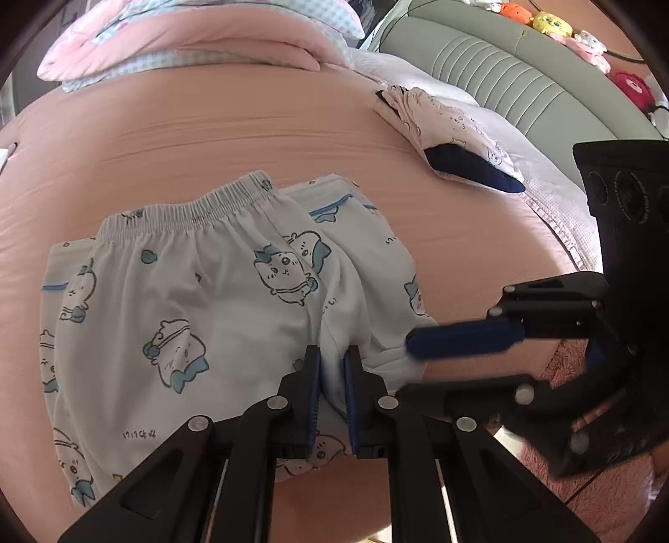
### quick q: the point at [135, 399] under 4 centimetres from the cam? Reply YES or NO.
NO

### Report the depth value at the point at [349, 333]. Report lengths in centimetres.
About 12.1 centimetres

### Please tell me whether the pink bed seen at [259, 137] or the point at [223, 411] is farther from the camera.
The pink bed seen at [259, 137]

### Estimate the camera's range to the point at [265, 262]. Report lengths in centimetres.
About 13.7 centimetres

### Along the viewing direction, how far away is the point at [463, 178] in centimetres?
About 32.0 centimetres

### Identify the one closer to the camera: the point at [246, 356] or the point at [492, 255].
The point at [246, 356]

